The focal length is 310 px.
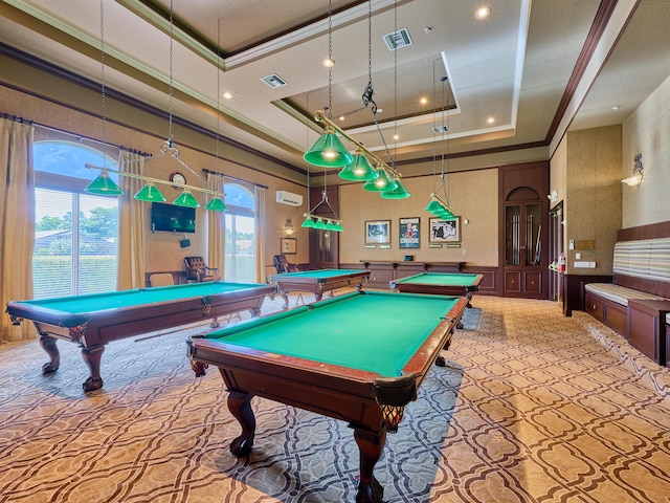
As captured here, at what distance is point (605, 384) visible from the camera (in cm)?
301

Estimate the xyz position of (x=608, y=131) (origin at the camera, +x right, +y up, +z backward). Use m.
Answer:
(4.78, 2.09, -5.45)

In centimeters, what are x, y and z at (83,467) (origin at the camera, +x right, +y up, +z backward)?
(-151, -129, -187)

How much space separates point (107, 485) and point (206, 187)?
637 cm

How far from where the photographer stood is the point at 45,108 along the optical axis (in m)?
4.76

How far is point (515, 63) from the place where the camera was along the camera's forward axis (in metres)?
4.79

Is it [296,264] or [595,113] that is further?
[296,264]

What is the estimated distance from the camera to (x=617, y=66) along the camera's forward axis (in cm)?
378

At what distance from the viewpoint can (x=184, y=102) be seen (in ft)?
19.4

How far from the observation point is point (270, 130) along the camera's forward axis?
7.91 metres

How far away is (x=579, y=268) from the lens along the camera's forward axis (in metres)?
5.77

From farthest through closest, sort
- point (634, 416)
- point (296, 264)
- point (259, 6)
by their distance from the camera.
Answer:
1. point (296, 264)
2. point (259, 6)
3. point (634, 416)

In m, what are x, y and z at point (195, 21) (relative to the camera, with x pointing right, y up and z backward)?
(-1.87, 3.08, -4.18)

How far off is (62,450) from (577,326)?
6.54 meters

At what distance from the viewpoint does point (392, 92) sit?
20.2ft

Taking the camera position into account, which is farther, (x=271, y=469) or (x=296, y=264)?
(x=296, y=264)

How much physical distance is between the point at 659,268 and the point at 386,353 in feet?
14.8

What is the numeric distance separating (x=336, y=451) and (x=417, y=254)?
796cm

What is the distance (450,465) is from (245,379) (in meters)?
1.34

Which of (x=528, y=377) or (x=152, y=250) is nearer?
(x=528, y=377)

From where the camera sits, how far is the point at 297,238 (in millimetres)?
10516

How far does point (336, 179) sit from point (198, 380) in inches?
334

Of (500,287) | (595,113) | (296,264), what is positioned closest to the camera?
(595,113)
